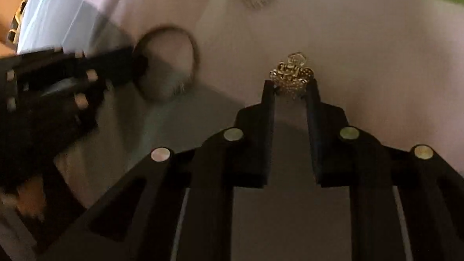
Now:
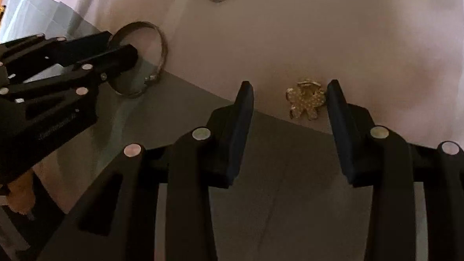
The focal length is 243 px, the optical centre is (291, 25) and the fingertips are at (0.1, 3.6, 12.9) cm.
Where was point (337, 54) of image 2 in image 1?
[377, 71]
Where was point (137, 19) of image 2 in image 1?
[166, 22]
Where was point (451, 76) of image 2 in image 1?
out of view
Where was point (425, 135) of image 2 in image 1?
[458, 155]
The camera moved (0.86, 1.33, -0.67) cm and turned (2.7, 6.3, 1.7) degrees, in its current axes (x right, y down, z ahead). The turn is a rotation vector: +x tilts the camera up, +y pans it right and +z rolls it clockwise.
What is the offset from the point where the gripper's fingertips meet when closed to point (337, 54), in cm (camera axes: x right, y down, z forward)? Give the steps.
In image 1: (377, 71)
Lens distortion: too large to triangulate
Depth by eye ≈ 13.8 cm
Right of the camera = (x - centre x) * depth / focal length = (337 - 291) * 13.8 / 243 = 2.6 cm
Down from the camera = (y - centre y) * depth / focal length = (54 - 25) * 13.8 / 243 = 1.6 cm
Offset = (right, down, depth) - fingertips = (2.6, 1.6, 13.8) - (0.1, 3.6, 12.9) = (2.5, -2.0, 0.9) cm
Between the fingers? maybe
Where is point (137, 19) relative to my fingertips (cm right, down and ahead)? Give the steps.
In image 1: (166, 22)
Lens distortion: noticeable, but triangulation still works here
Corrected for the turn = (166, 22) rotated by (-2.7, -6.3, -1.7) degrees = (130, 38)
Shift in y = 38 - 19 = 19 px
Pixels from centre = 38 - 25 = 13 px
Depth = (focal length * move down - pixels from centre * move ahead) / shift = (243 * 1.33 - 13 * (-0.67)) / 19 = (323.19 - (-8.71)) / 19 = 331.9 / 19 = 17.5 cm
Right of the camera ≈ -13.0 cm
Down from the camera ≈ -0.5 cm
Offset = (right, down, depth) - fingertips = (-13.0, -0.5, 17.5) - (0.1, 3.6, 12.9) = (-13.1, -4.1, 4.6) cm
Between the fingers? no
